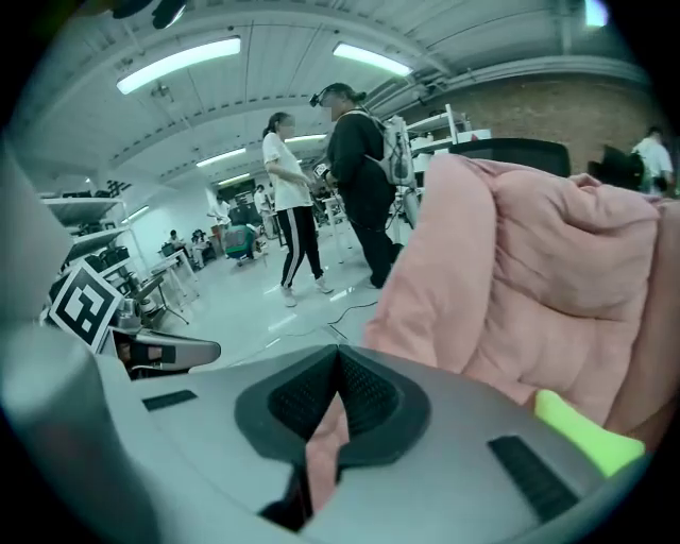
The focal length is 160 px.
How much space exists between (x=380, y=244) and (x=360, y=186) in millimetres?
431

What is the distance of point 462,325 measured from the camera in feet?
0.626

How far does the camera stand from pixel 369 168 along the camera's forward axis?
2.623 ft

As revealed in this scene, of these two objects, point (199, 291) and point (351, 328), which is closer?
point (351, 328)

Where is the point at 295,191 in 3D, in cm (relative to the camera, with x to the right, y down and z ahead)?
(-35.6, -60.1, 115.6)

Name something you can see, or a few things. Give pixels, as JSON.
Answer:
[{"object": "quilt", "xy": [531, 277]}, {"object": "star", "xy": [590, 437]}]

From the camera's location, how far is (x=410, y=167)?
78.3 cm

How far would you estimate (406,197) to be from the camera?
3.002ft

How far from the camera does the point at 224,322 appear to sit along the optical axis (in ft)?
4.369

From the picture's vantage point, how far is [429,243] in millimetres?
203

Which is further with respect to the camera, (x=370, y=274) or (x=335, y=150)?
(x=370, y=274)

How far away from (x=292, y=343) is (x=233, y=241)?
2.454 metres

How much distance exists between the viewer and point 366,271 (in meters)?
1.677

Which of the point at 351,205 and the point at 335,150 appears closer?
the point at 335,150

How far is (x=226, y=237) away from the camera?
8.283 ft

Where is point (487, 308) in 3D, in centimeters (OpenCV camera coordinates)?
(24.3, 6.7, 20.9)

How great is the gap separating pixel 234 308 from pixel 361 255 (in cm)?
164.3

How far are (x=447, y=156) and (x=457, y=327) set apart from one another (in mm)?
302
